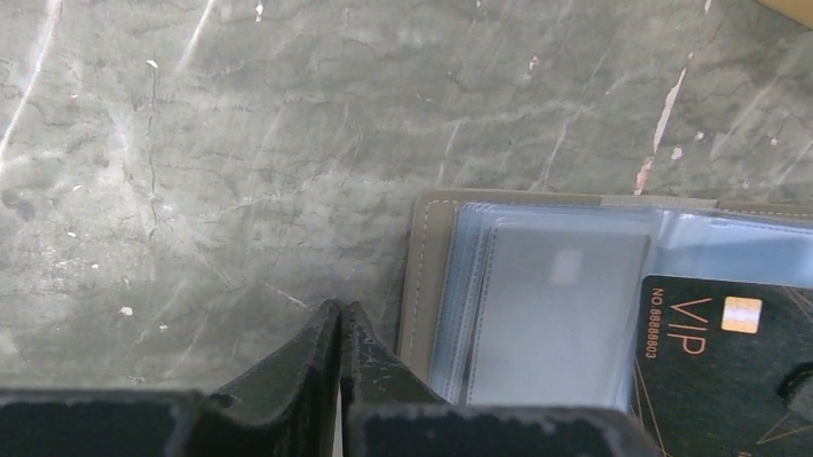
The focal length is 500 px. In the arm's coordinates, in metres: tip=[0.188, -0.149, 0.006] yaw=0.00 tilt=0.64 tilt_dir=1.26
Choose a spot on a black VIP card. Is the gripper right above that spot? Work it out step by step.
Black VIP card: at (728, 335)
Going straight down, the gripper lands at: (339, 305)
Gap right in the image ≈ 0.111 m
Gap up in the image ≈ -0.005 m
Image right, in the arm's axes = (cos(yaw), sin(yaw)) = (cos(0.00), sin(0.00)) = (1.000, 0.000)
Image up, in the arm's axes = (-sin(yaw), cos(yaw)) = (0.000, 1.000)
Move = gap right × image right + gap up × image up = 0.111 × (1.000, 0.000) + (-0.005) × (0.000, 1.000) = (0.111, -0.005) m
Goal = tip + move = (0.188, -0.149) + (0.111, -0.005) = (0.299, -0.154) m
Distance to move = √(0.111² + (-0.005)²) = 0.111 m
Lined up (within 0.02 m)? 0.111 ≥ 0.02, so no
